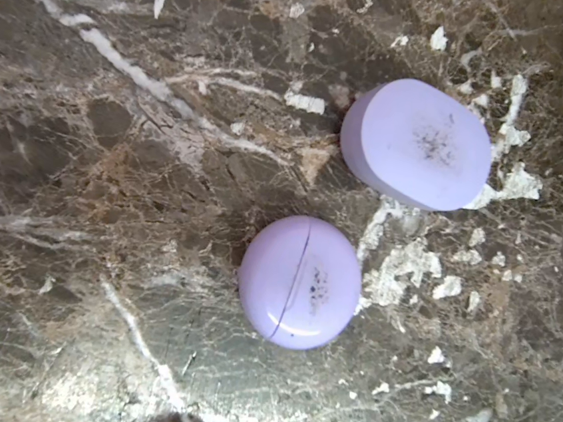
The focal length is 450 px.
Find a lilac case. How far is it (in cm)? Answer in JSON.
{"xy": [299, 271], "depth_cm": 17.0}
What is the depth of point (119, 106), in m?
0.173
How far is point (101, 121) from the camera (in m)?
0.172
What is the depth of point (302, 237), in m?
0.170
